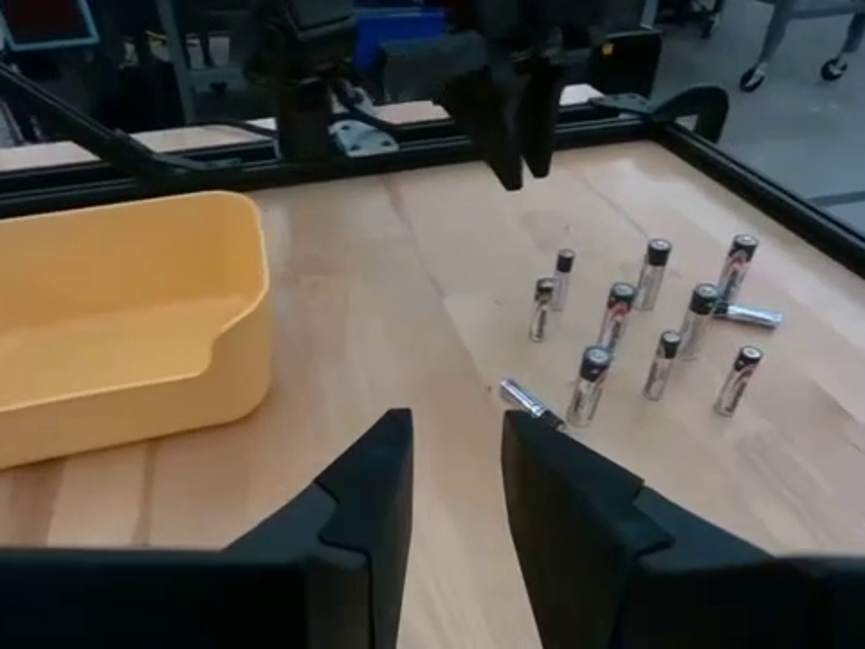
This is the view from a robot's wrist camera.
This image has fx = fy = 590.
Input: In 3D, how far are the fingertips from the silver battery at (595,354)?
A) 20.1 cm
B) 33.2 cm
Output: A
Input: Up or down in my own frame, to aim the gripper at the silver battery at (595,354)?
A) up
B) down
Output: B
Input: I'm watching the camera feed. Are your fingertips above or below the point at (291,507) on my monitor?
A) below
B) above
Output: B
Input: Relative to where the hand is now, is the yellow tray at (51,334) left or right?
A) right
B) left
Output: B
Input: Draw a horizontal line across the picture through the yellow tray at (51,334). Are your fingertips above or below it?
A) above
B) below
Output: B
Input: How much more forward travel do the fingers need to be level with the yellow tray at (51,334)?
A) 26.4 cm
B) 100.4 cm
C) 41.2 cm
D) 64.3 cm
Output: A
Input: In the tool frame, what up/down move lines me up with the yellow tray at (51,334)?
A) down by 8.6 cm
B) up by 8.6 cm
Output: A
